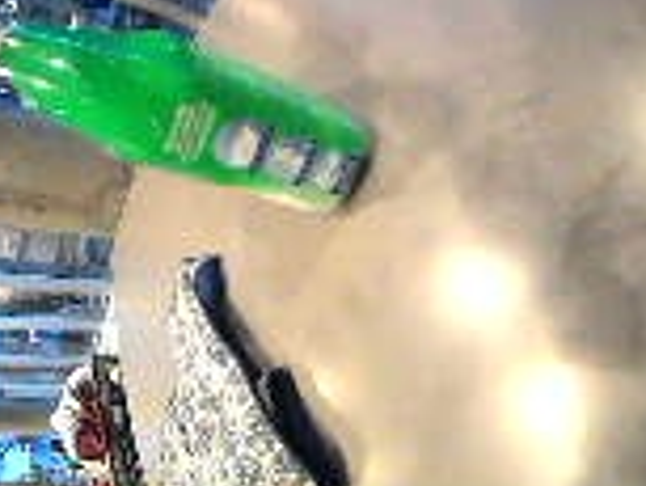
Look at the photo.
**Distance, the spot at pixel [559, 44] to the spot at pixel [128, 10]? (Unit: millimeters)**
Roughly 3963mm.

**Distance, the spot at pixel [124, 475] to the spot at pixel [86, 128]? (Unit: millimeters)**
Roughly 1736mm.

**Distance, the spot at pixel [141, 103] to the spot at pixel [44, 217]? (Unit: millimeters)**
Roughly 1716mm.

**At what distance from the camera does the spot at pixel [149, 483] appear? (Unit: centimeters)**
51.5cm from the camera.

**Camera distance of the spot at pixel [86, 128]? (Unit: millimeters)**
The depth is 112mm.

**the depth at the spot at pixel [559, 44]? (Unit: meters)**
Maybe 0.121m.

